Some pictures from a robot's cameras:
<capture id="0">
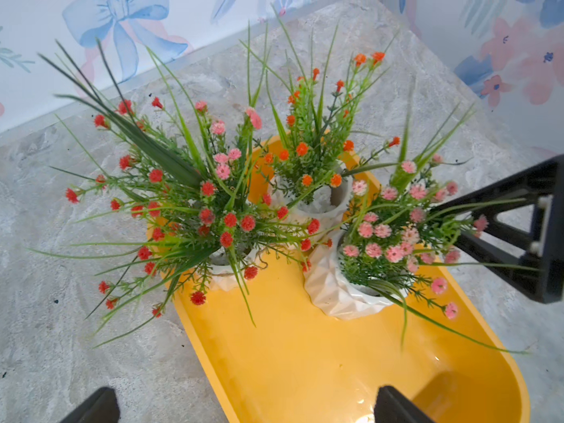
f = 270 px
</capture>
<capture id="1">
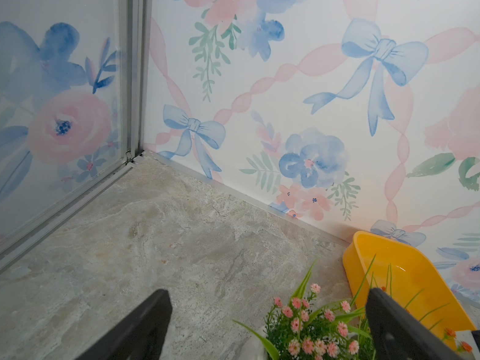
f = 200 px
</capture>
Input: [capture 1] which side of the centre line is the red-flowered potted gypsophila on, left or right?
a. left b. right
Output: b
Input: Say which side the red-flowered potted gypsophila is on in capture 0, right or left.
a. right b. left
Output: b
